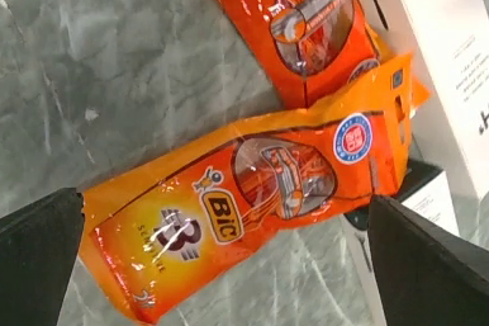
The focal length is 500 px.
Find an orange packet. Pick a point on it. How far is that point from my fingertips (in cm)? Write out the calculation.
Where the fingertips would meet: pixel (224, 203), depth ≈ 14.9 cm
Orange packet: pixel (183, 217), depth ≈ 21.9 cm
Ahead = object depth - fingertip depth = 21.9 - 14.9 = 7.0 cm
Right of the fingertips ≈ -2.1 cm
Down from the fingertips ≈ 1.5 cm
Straight-line distance = √(ahead² + right² + down²) = √(7.0² + (-2.1)² + 1.5²) = 7.5 cm
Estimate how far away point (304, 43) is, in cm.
23.2
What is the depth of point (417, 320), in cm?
10.6
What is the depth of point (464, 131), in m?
0.284
